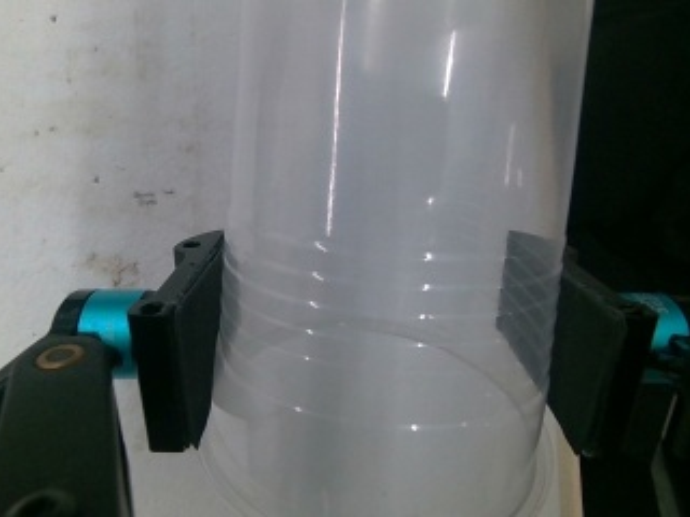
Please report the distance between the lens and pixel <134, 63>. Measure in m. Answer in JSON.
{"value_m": 0.186}

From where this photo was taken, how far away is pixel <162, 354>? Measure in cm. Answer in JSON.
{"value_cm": 7.1}

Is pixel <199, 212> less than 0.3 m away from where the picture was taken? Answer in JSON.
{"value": true}

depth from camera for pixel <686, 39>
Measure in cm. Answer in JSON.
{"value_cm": 32.0}

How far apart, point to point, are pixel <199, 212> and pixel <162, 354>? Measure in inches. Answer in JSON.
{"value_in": 4.8}

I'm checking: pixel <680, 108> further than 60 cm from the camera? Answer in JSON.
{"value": false}

